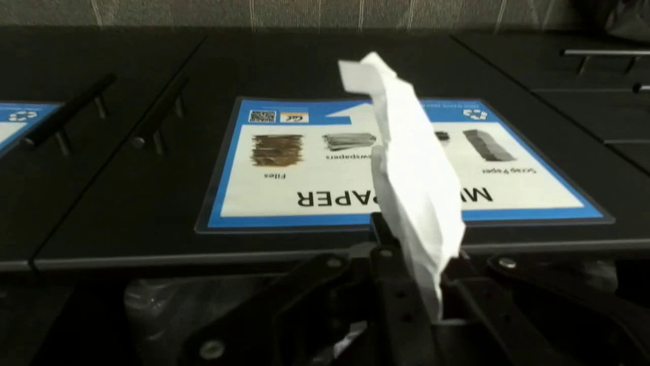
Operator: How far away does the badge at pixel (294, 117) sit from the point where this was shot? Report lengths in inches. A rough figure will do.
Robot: 16
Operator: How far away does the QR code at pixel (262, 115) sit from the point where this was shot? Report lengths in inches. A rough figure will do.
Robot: 16
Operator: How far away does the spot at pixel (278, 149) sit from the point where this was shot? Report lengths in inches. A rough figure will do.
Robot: 13
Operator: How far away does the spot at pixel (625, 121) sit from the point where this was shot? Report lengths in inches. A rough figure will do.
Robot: 16
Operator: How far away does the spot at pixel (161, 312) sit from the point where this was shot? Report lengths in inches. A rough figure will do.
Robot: 12
